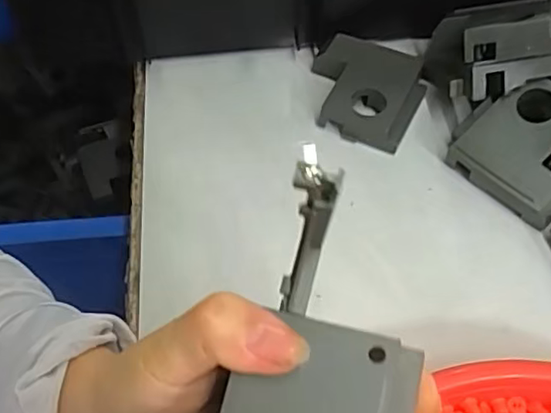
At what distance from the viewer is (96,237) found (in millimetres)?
481

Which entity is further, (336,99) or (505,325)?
(336,99)

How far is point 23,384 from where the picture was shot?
22.3 centimetres

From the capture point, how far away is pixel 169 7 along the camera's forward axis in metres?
0.416

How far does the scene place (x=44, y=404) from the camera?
0.223m

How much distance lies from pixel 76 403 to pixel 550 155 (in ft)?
1.007

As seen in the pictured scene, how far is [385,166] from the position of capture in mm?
412

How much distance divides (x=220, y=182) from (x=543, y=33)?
0.218m

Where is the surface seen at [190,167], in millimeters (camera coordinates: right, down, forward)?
(-58, -27, 408)

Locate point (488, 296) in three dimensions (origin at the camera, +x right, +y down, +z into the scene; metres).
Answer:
(0.125, 0.053, 0.359)

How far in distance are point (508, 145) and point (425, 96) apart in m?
0.078

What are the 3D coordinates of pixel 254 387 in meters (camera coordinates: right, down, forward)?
(-0.006, 0.054, 0.177)

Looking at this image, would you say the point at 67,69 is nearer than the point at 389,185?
No

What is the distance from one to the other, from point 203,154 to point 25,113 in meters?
0.507

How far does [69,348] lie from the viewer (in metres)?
0.236

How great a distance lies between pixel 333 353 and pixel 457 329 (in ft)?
0.631

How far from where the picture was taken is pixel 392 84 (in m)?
0.423

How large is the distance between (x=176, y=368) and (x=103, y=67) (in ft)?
2.264

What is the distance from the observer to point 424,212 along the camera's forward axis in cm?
39.4

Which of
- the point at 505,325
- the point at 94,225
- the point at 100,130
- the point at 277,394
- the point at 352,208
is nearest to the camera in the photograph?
the point at 277,394

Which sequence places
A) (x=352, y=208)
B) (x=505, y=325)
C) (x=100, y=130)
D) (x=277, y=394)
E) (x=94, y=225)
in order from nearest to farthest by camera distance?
1. (x=277, y=394)
2. (x=505, y=325)
3. (x=352, y=208)
4. (x=94, y=225)
5. (x=100, y=130)

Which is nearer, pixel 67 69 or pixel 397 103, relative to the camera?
pixel 397 103

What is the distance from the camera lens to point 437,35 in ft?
1.425
